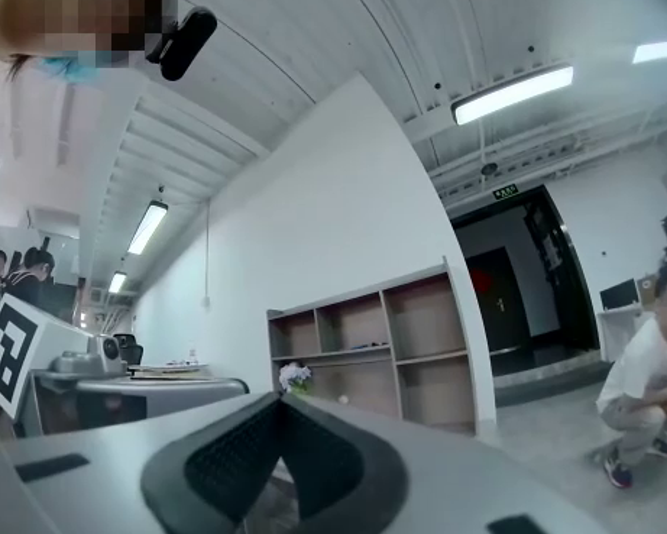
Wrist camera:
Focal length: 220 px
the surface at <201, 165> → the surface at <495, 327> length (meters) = 4.18
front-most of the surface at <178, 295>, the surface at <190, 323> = surface at <190, 323>
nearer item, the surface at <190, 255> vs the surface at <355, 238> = surface at <355, 238>
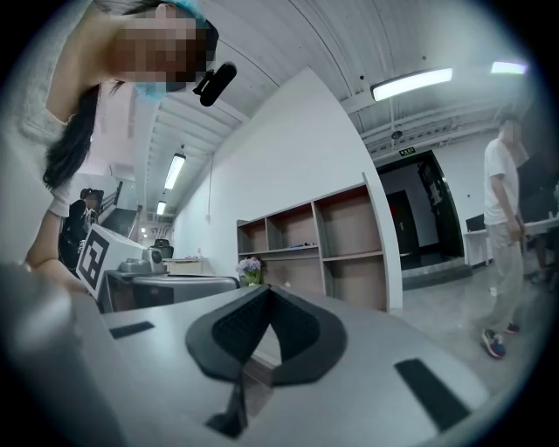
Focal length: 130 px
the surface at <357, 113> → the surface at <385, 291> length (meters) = 2.32
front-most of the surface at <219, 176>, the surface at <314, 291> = surface at <314, 291>
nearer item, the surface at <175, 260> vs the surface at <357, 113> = surface at <175, 260>
